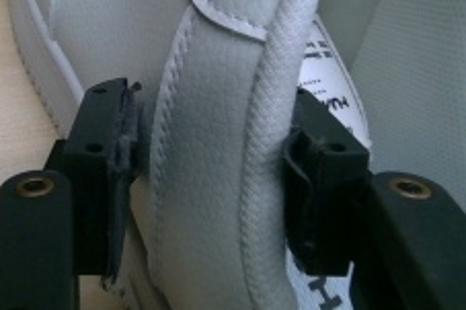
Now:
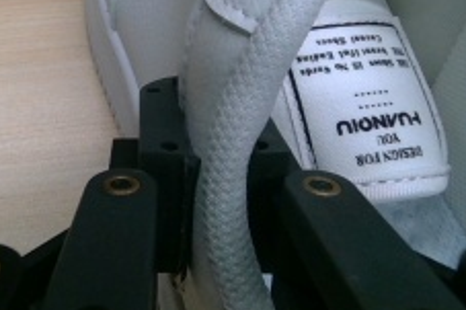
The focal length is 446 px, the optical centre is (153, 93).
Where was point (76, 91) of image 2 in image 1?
[16, 98]
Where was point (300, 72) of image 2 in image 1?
hidden
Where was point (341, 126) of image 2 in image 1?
hidden
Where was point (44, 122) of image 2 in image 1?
out of view
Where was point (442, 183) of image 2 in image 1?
hidden
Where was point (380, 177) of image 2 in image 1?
hidden
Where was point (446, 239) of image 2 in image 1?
hidden
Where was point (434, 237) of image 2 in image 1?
hidden
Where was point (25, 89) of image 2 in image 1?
out of view
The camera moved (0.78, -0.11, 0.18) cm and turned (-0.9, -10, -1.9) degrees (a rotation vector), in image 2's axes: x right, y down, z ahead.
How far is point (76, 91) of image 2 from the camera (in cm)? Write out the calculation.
Same point in image 1: (16, 98)
Lens distortion: small
Corrected for the turn = (16, 98) rotated by (0.9, 10, 1.9) degrees = (98, 88)
Parallax in x = 98 - 76 = 22 px
Pixels from centre = 98 - 153 = -55 px
Depth = (focal length · move right - pixels from centre · move ahead) / parallax = (446 · 0.78 - (-55) · 0.18) / 22 = (347.88 - (-9.9)) / 22 = 357.78 / 22 = 16.3 cm
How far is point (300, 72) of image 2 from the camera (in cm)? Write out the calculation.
Same point in image 1: hidden, so can't triangulate
Depth by eye ≈ 10.7 cm
